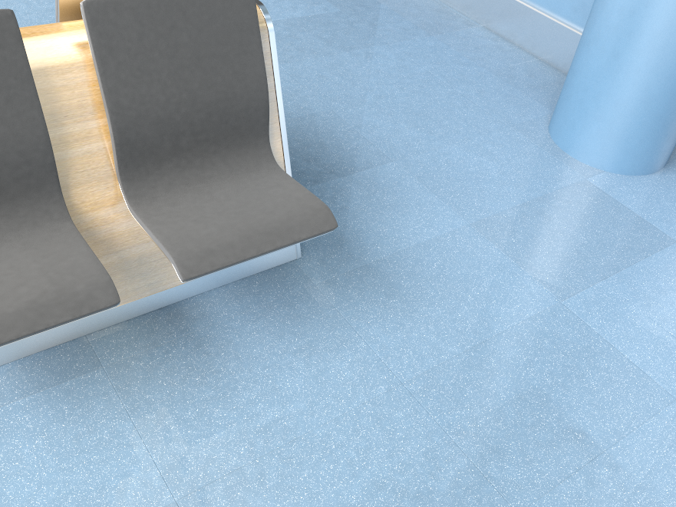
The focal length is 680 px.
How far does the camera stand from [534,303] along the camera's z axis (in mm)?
2406

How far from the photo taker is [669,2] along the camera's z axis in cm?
265

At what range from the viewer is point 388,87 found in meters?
3.52

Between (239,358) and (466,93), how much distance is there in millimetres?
2134

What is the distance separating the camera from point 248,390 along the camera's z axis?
6.50 ft

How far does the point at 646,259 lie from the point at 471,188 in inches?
29.7

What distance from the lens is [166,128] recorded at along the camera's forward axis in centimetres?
196

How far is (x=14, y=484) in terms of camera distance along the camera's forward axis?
5.55ft

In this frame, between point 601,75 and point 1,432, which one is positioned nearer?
point 1,432

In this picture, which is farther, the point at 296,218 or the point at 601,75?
the point at 601,75

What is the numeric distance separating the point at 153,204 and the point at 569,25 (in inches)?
112

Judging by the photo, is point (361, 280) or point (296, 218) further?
point (361, 280)

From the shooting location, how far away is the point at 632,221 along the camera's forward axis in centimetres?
287

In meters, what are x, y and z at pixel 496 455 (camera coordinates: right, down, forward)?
(0.45, 0.57, 1.91)

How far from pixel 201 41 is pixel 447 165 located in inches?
55.6

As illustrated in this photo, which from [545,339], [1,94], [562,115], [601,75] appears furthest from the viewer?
[562,115]

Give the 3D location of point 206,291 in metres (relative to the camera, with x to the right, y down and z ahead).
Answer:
(-0.43, 0.12, 2.26)

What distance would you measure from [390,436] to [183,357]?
0.66 metres

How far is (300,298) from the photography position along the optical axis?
7.51 ft

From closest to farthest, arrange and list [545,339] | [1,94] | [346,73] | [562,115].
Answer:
[1,94]
[545,339]
[562,115]
[346,73]

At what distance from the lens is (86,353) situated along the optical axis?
202 cm

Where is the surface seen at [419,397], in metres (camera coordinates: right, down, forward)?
(0.24, 0.43, 2.03)

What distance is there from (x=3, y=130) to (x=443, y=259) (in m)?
1.51
